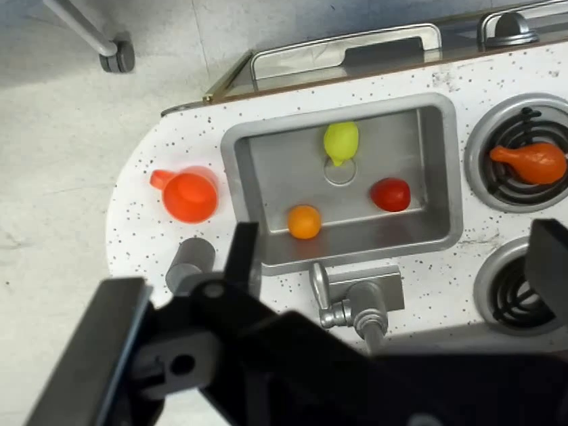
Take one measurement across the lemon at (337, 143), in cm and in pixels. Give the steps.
True size ≈ 3.9 cm
Endpoints: (323, 143), (358, 143)
Size in pixels = 358 - 323 = 35 px
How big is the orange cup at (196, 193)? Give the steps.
True size ≈ 5.4 cm
Endpoints: (162, 197), (216, 192)
Size in pixels = √((216 - 162)² + (197 - 192)²) = 54 px
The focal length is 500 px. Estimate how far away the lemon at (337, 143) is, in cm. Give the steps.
Depth = focal length × true size / size in pixels = 500 × 3.9 / 35 = 55.7 cm
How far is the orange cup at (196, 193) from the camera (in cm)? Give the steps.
Depth = focal length × true size / size in pixels = 500 × 5.4 / 54 = 50.0 cm
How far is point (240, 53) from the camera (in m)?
1.05
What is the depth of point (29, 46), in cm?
104.1
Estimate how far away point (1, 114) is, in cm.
108.9
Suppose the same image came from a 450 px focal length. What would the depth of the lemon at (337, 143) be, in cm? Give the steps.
Depth = focal length × true size / size in pixels = 450 × 3.9 / 35 = 50.1 cm
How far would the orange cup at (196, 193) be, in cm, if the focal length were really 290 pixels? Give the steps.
Depth = focal length × true size / size in pixels = 290 × 5.4 / 54 = 29.0 cm
